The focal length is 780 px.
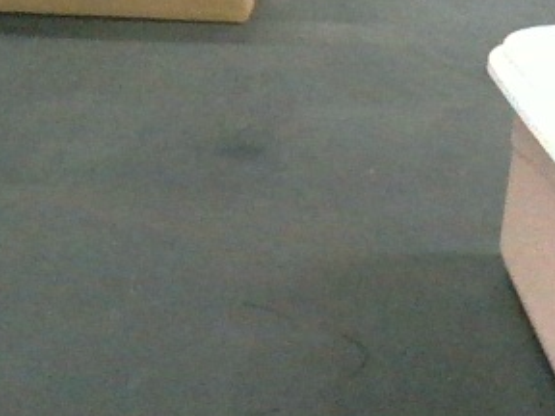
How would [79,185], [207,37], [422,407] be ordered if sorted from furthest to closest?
[207,37], [79,185], [422,407]

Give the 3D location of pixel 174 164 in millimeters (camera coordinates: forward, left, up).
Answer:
(719, 95, 39)

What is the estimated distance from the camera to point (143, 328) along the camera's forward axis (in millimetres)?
484

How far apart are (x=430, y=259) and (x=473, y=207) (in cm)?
10.6

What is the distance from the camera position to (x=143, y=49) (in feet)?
3.46

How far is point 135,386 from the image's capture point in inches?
17.04

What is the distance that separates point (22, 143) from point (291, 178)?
271mm

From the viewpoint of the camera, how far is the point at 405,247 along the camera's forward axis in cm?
59.0

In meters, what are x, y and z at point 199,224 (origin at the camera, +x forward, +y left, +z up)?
(0.615, 0.062, -0.014)

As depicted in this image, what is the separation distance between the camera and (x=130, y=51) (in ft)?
3.42

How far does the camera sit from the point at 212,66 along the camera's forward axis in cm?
99.9

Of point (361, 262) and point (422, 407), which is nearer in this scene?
point (422, 407)

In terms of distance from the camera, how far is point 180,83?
932 millimetres

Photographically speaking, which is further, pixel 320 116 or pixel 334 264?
pixel 320 116

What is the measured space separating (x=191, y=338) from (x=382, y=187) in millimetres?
274

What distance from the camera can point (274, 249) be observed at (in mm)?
582

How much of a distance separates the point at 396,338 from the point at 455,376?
0.05 meters

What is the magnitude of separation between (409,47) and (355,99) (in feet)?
0.80

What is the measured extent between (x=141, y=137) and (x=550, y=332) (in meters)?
0.46

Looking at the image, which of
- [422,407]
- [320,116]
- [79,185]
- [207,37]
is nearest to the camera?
[422,407]

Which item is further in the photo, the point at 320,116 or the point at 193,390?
the point at 320,116

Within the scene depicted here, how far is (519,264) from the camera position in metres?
0.49

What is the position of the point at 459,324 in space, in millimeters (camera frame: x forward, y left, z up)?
(499, -116, -75)
